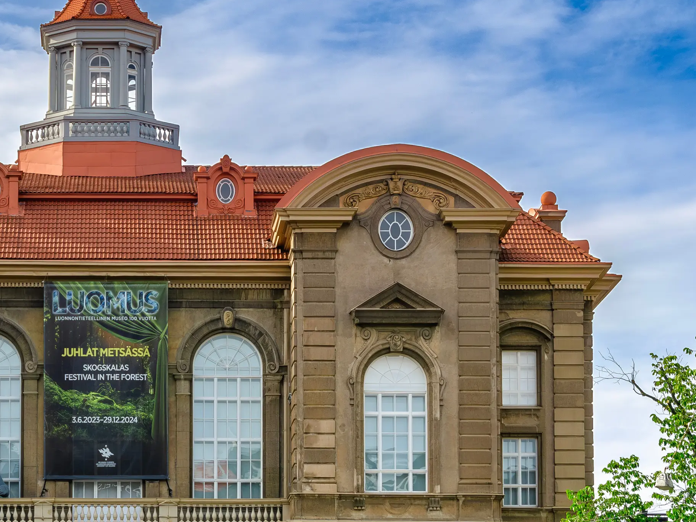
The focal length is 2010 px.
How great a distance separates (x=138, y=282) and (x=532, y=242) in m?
11.7

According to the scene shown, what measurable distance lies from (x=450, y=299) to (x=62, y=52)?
19.5 meters

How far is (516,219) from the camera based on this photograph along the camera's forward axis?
59599mm

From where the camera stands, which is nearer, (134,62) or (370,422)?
(370,422)

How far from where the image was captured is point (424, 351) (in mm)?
55300

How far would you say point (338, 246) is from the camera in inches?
2187

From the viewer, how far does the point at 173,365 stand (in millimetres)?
56502

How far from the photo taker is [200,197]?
5883cm

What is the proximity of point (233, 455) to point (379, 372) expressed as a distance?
16.0ft

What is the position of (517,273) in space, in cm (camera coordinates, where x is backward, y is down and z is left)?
(-5796, 36, -486)

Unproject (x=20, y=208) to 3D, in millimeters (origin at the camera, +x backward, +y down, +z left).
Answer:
(-58768, -1541, 9628)

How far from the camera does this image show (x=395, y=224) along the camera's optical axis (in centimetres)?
5582

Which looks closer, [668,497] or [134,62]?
[668,497]

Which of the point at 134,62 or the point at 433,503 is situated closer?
the point at 433,503

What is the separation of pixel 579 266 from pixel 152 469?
13469 millimetres

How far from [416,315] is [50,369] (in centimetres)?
1030

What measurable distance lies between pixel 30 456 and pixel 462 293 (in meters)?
12.9

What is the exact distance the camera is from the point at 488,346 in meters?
55.4

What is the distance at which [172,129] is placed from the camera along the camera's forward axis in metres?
66.6

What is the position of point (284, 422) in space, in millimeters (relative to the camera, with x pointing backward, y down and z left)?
(-56483, 4548, 1774)

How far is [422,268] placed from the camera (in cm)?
5569
